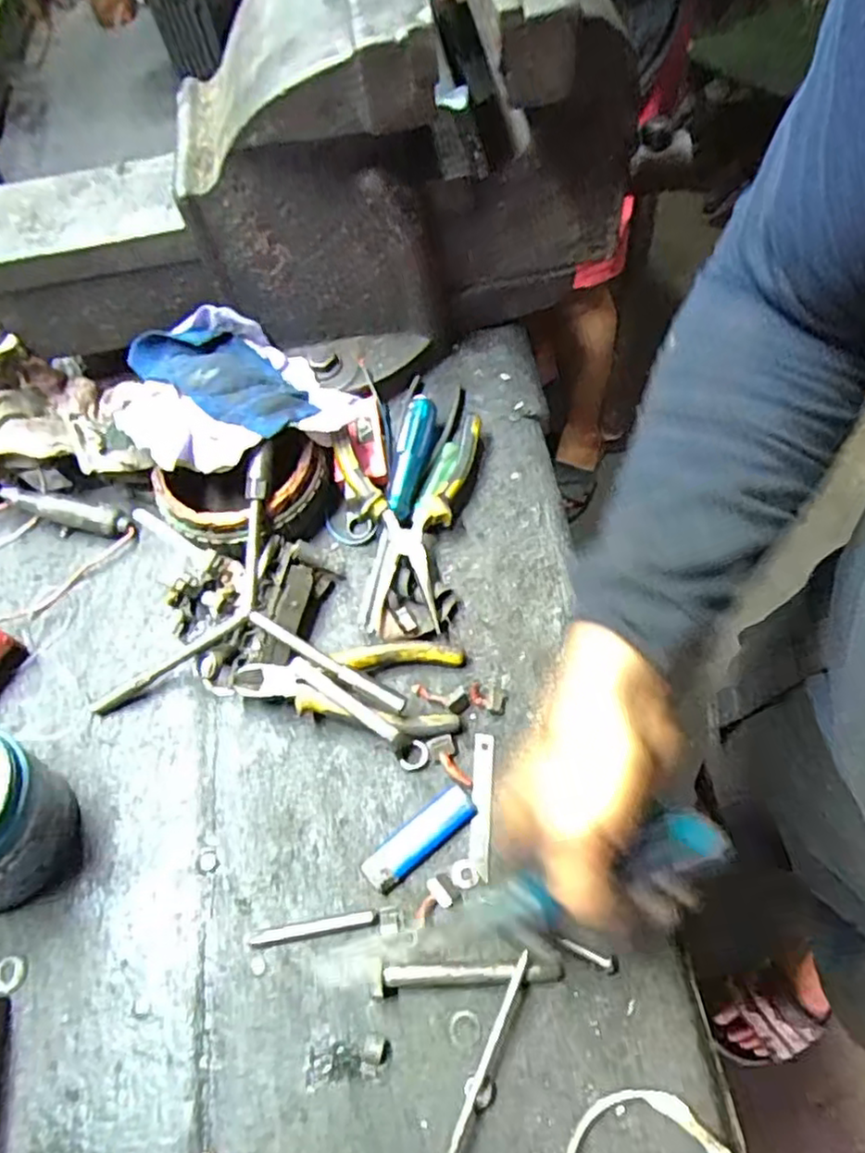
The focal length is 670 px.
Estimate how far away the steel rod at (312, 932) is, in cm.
41.5
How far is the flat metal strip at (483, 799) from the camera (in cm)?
45.6
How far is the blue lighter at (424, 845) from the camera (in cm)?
44.1
